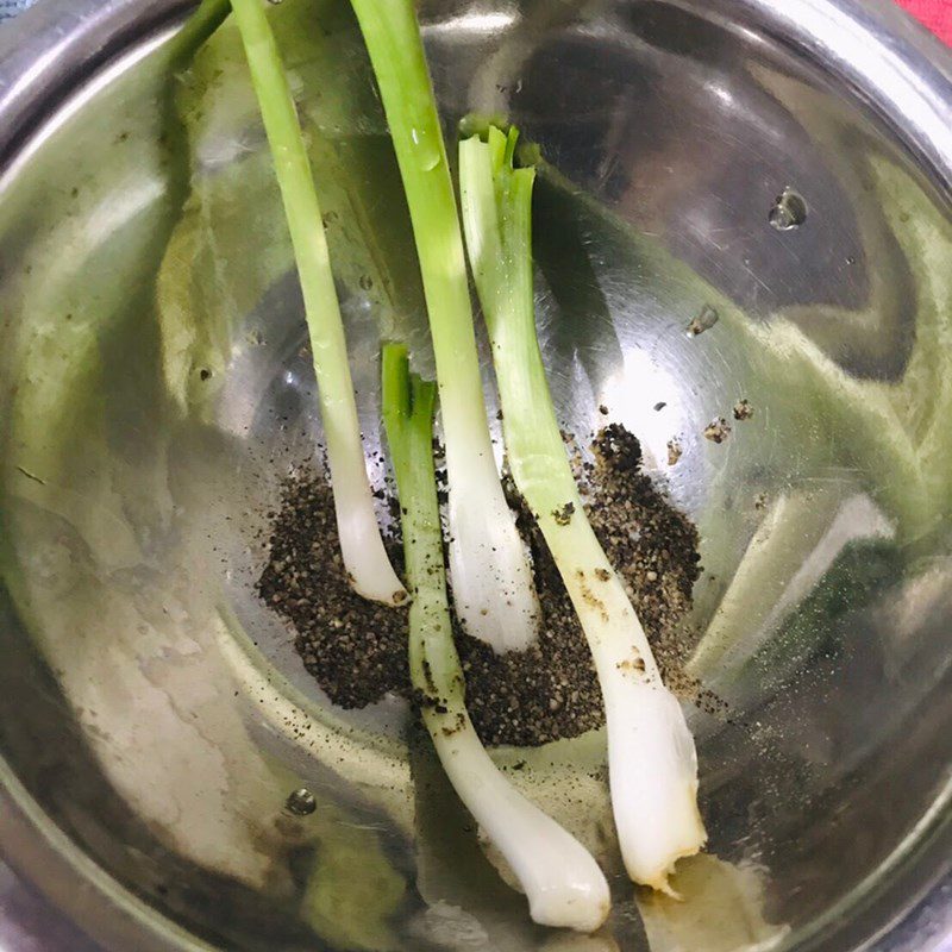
is the spot at (155, 581) more distant from the lens than the spot at (66, 806)
a) Yes b) No
a
Please report the distance between the lens and the ground black pepper.
a) 13 in b) 6 in c) 9 in
c
Is the green onion @ (567, 526) less than 5 in out from the lens?
a) No b) Yes
a
the depth at the spot at (244, 745)?
a) 4 in b) 9 in
b
What's the range from the camera to the spot at (632, 557)?
a) 3 in b) 5 in c) 9 in
c
